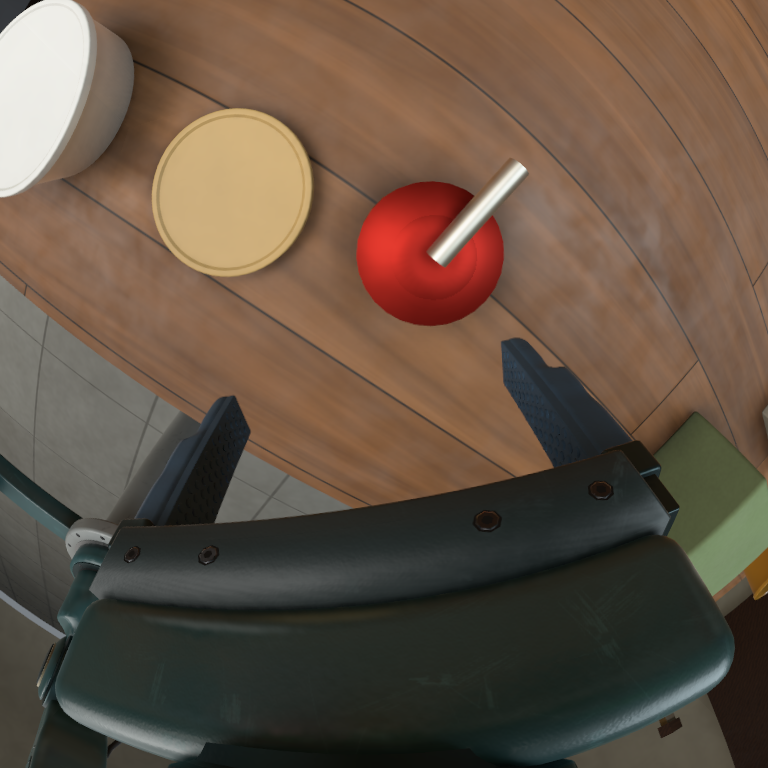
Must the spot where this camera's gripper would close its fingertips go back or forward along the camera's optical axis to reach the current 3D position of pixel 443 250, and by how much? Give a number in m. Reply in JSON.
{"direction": "forward", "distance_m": 0.062}

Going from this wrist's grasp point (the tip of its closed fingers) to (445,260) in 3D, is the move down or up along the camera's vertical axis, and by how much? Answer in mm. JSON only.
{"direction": "up", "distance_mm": 77}

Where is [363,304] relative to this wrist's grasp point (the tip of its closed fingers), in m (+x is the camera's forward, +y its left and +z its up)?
(0.136, 0.009, 0.064)

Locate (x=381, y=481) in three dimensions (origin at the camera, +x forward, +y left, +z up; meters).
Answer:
(0.376, 0.003, -0.099)

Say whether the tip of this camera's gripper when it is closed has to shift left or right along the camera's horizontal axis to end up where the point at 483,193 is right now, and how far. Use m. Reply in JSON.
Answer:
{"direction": "right", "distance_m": 0.065}

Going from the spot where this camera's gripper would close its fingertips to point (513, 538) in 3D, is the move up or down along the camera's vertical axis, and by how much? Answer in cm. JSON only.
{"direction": "down", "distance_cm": 2.2}

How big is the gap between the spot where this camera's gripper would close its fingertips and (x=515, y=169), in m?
0.156

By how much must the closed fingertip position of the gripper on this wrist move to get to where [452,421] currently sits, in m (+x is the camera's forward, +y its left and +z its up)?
(0.191, -0.070, -0.033)

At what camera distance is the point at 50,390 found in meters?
1.217

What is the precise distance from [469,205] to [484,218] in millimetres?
12

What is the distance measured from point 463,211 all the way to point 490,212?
16 millimetres

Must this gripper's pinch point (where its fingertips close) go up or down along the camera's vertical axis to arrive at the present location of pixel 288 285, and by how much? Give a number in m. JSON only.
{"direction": "up", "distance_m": 0.078}

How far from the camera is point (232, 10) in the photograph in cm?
16.8

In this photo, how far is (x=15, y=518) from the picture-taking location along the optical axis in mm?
1683

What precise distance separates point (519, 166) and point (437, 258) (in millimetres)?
77

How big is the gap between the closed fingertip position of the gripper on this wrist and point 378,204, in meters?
0.135

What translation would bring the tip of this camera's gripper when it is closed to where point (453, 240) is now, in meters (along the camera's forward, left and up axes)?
(0.059, -0.048, 0.087)

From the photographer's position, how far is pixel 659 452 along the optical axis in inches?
14.59

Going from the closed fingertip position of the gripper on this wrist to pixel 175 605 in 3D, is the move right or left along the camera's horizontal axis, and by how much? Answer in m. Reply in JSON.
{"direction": "left", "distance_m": 0.031}

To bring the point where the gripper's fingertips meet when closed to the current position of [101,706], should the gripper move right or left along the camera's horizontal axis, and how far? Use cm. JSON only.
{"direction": "left", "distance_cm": 3.7}
